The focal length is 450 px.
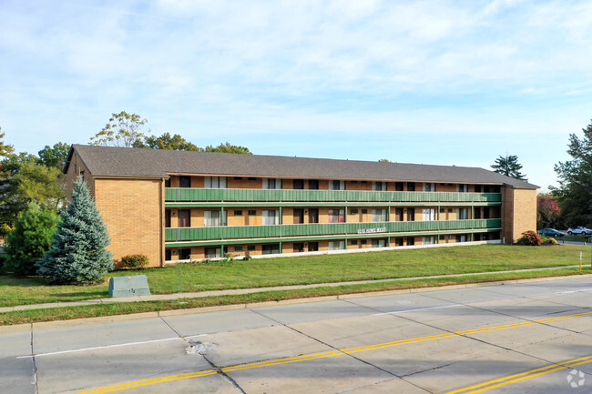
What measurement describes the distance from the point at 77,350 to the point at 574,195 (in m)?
75.6

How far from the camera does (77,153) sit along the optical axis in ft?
104

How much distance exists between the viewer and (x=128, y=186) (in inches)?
1135

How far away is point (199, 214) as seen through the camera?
3316cm

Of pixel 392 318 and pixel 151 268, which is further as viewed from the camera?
pixel 151 268

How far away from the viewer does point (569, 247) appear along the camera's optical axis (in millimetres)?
46531

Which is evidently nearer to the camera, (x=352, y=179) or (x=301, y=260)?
(x=301, y=260)

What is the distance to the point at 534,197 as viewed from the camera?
1940 inches

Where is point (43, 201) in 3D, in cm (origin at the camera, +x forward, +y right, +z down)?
(5072, -2880, 52)

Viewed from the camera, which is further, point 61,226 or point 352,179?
point 352,179

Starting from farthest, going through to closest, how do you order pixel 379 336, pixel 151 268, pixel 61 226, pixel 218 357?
pixel 151 268 > pixel 61 226 > pixel 379 336 > pixel 218 357

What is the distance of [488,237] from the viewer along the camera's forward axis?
161ft

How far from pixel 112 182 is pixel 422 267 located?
20478 mm

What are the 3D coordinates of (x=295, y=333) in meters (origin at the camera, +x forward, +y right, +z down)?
(12.65, -0.01, 3.88)

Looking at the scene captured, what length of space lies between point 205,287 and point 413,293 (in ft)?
30.2

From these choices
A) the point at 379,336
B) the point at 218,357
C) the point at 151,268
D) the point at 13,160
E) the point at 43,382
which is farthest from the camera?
the point at 13,160

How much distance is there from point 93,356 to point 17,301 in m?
7.84

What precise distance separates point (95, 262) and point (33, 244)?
5.30 meters

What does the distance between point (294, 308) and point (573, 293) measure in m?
13.4

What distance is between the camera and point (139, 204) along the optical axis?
29016 mm

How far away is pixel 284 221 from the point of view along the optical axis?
122 ft

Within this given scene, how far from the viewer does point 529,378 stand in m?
9.16

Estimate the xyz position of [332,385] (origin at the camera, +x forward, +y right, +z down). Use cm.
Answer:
(870, 72, 369)
